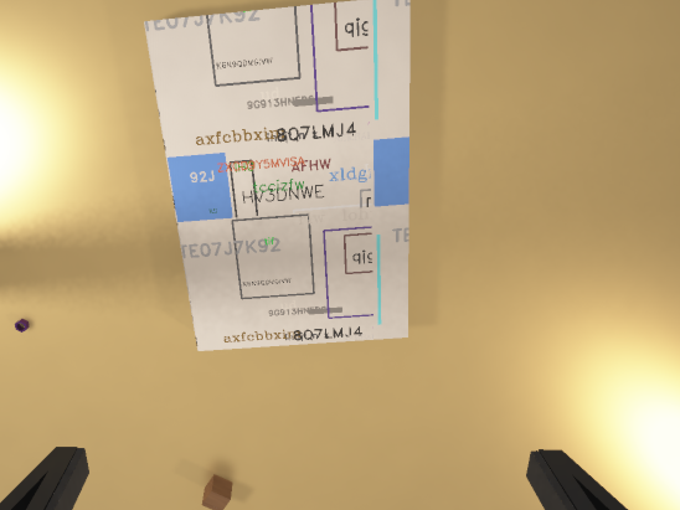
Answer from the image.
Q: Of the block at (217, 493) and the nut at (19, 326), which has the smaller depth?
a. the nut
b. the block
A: a
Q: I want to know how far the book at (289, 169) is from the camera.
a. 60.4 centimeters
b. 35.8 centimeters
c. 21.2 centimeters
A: b
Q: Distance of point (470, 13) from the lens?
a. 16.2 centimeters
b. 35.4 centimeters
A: b
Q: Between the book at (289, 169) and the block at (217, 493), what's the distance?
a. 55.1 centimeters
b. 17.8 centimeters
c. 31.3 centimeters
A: c
